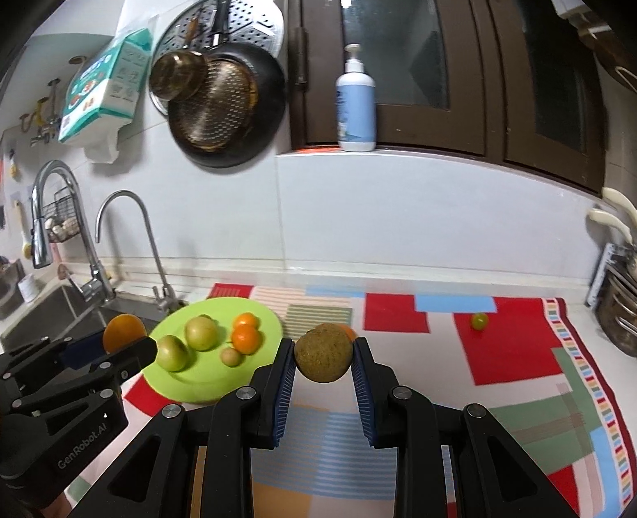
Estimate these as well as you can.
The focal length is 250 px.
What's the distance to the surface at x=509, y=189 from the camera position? 32.4 centimetres
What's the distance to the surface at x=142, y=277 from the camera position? 53.1 centimetres
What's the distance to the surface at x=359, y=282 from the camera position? 43.1 centimetres
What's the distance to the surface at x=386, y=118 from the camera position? 38.5 centimetres
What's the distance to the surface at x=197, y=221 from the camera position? 45.7 centimetres
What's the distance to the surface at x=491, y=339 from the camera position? 31.0 centimetres
